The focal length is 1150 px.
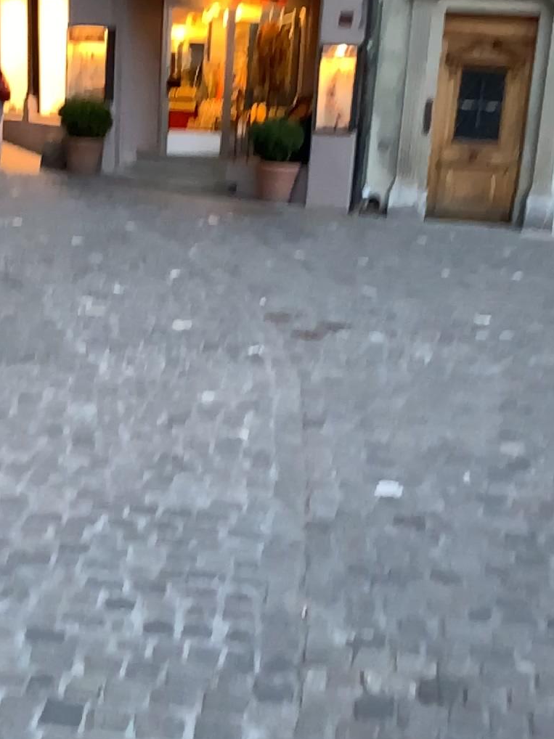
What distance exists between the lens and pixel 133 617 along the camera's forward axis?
271 centimetres

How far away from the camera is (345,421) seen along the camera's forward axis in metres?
4.41

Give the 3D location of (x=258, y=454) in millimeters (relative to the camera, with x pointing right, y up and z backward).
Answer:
(-65, -293, -3981)

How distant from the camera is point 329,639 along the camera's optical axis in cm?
270

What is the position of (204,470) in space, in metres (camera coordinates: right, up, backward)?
(-0.24, -0.33, -3.78)

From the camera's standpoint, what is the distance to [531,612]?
2.91 meters

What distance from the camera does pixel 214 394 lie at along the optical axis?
15.2 ft

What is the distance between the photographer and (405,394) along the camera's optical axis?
481 cm

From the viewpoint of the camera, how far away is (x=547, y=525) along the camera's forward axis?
352cm

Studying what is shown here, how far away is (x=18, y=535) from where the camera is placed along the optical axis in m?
3.12

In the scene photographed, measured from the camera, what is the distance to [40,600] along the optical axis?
2.75m
